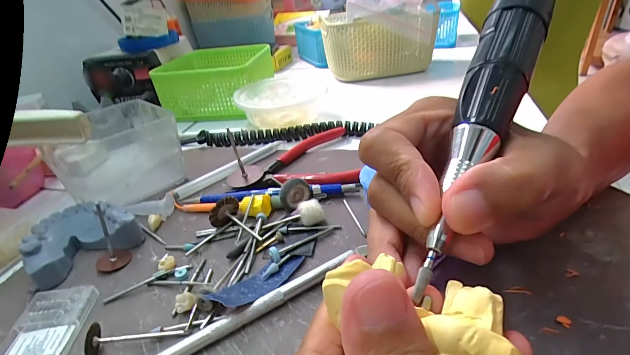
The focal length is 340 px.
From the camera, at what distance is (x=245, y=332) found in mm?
174

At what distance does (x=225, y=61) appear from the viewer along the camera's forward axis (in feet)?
1.722

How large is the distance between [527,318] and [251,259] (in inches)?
6.00

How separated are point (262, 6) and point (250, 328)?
638 mm

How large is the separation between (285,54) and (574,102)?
47.1cm

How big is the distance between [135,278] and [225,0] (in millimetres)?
575

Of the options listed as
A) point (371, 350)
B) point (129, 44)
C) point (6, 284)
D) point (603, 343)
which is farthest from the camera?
point (129, 44)

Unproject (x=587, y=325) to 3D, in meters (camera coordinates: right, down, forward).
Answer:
(0.126, 0.069, 0.159)

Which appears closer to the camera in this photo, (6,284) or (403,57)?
(6,284)

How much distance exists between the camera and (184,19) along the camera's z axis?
0.672m

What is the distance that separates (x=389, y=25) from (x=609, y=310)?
393 millimetres

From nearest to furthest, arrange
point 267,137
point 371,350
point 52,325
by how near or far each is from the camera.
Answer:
point 371,350, point 52,325, point 267,137

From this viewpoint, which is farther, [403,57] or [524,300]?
[403,57]

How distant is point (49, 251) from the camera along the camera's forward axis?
22.0 cm

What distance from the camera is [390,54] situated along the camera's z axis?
486 mm

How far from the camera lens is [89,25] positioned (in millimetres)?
552

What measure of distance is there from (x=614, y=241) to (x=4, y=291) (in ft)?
1.216

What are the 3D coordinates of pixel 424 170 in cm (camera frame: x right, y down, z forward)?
(4.2, -0.3, 13.1)

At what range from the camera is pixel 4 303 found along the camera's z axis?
207mm

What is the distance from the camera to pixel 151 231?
24.9 cm

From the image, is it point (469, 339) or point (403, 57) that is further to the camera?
point (403, 57)

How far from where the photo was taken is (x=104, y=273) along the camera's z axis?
8.59 inches

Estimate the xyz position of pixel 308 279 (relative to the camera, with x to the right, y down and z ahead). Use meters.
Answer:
(-0.003, 0.057, 0.192)
